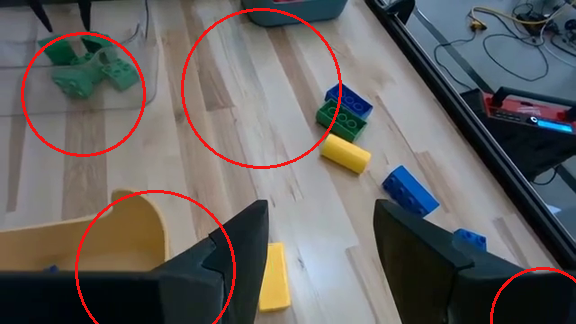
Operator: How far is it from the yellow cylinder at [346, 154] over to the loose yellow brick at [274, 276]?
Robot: 6.8in
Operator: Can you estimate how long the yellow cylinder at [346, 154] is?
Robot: 2.5in
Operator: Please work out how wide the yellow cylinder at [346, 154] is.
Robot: 1.3in
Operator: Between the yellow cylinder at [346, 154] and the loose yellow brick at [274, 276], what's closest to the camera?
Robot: the loose yellow brick
